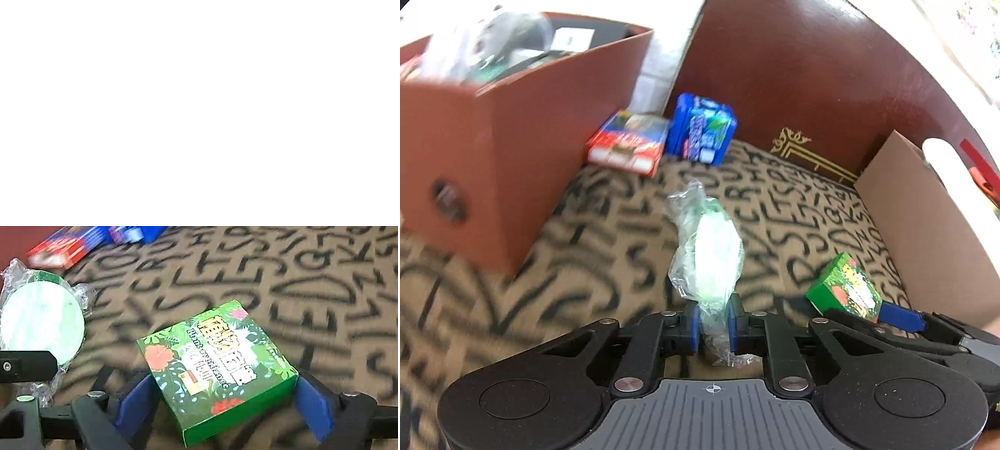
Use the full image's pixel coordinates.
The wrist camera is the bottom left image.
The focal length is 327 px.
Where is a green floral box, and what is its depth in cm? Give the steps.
Pixel: (216, 367)
Edge pixels: (162, 395), (273, 343)
Size in the image = √((273 - 162)² + (395 - 343)²) = 123 px
True size ≈ 5.2 cm
Depth = focal length × true size / size in the image = 327 × 5.2 / 123 = 13.8 cm
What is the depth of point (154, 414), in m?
0.157
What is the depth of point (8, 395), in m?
0.175
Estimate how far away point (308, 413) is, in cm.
11.4
